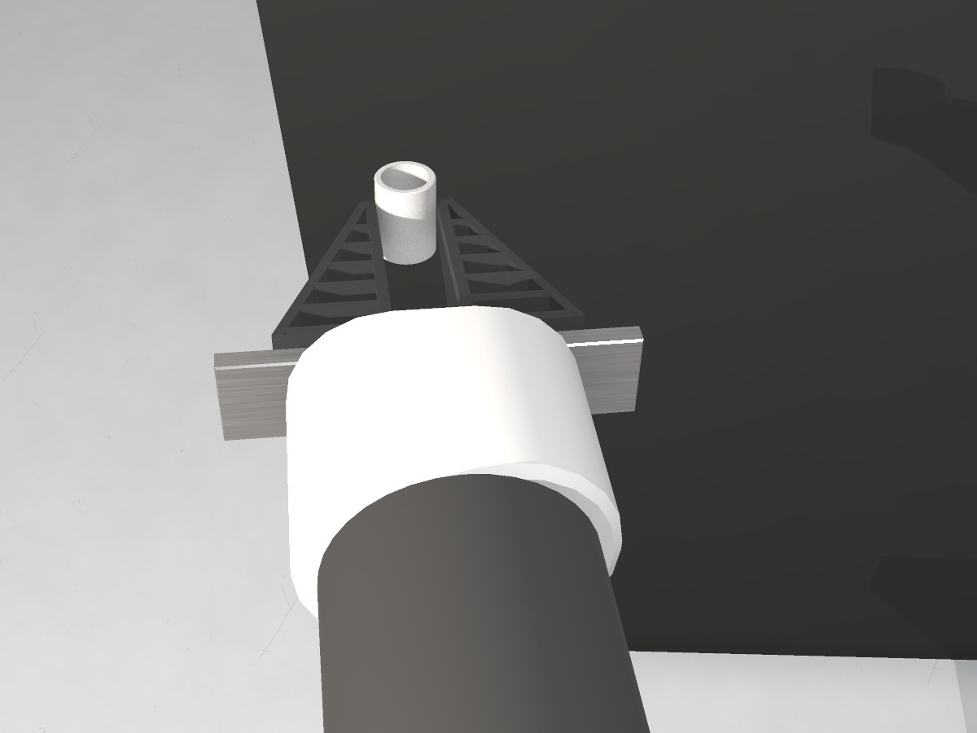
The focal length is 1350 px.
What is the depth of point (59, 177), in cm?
148.2
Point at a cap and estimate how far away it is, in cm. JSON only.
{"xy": [406, 212], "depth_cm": 37.6}
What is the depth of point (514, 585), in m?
0.243
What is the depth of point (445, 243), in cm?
36.3
